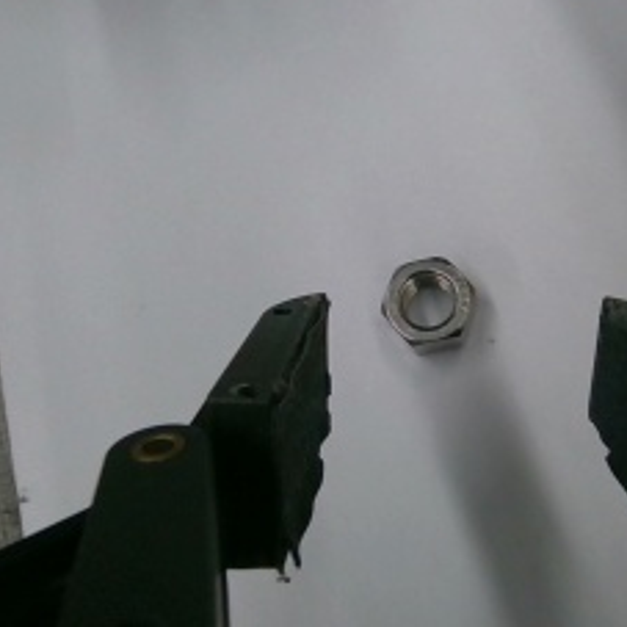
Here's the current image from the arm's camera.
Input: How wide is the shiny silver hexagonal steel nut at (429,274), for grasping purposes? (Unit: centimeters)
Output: The shiny silver hexagonal steel nut at (429,274) is approximately 2.3 centimetres in width.
